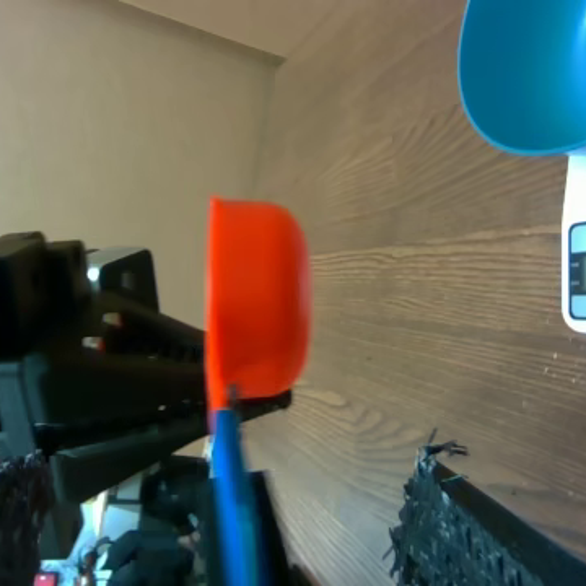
1. How much lateral travel brings the tool tip in line with the orange scoop seen at (259, 290)?
Maybe 0.7 centimetres right.
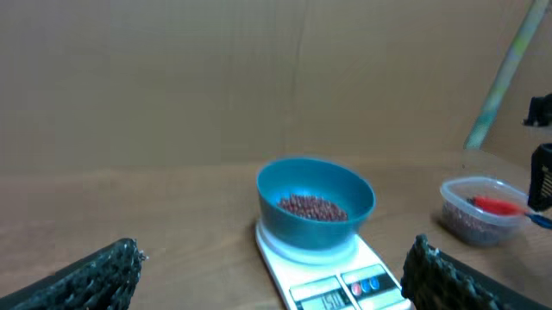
2. How much lateral travel brings the tool tip in line with the bowl seen at (307, 176)?
Maybe 5.1 centimetres right.
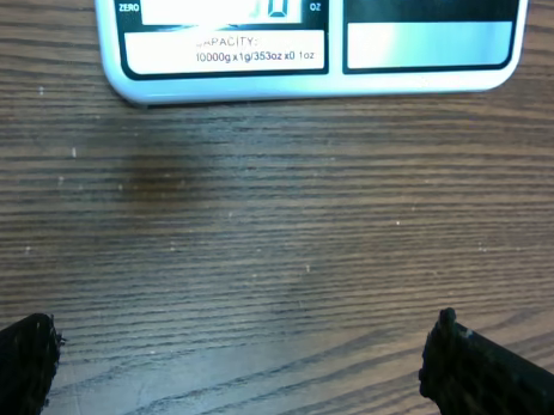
3. How much lateral travel brings the tool tip in line with the scale seen at (205, 42)?
Maybe 1.3 centimetres left.
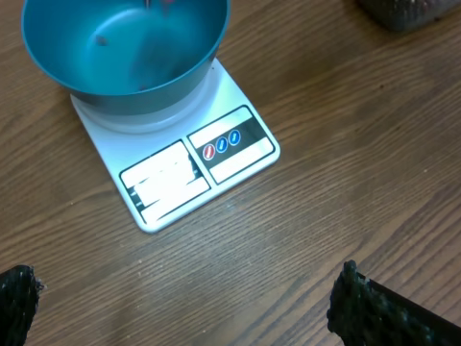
4. How much lateral travel brings the tool tip in line with the scale seen at (181, 152)?
Maybe 0.8 centimetres left.
